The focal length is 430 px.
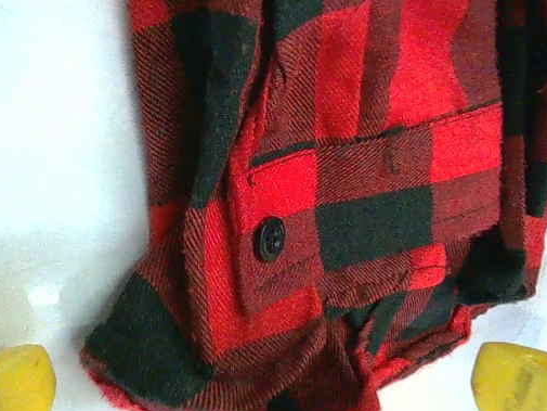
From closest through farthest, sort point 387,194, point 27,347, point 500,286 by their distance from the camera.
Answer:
point 27,347 < point 387,194 < point 500,286

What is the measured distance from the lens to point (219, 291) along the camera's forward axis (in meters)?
0.10

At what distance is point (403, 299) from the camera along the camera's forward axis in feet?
0.51

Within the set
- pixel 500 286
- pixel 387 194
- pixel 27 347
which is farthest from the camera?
pixel 500 286

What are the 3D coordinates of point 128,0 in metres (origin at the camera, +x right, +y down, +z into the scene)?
(-0.031, -0.044, 0.090)

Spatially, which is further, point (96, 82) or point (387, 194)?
point (387, 194)

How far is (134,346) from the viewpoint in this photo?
3.87 inches

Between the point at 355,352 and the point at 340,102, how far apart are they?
8.0cm

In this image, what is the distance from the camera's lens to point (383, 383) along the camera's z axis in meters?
0.18

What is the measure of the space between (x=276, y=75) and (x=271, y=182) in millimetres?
26

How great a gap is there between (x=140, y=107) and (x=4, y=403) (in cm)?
6.6

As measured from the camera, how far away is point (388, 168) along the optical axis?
0.13 meters

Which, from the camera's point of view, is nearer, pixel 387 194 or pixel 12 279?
pixel 12 279

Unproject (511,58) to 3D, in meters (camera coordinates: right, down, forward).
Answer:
(0.085, -0.053, 0.155)

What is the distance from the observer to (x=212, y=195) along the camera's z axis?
96mm

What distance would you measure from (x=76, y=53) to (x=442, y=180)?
0.11 metres

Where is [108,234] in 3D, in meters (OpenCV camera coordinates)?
(-0.040, 0.007, 0.103)

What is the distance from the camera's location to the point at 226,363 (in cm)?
10.4

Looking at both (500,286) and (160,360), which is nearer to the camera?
(160,360)

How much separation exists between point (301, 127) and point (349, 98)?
16 millimetres

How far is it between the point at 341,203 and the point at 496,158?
0.07 m

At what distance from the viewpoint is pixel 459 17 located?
130mm

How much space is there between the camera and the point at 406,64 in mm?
121
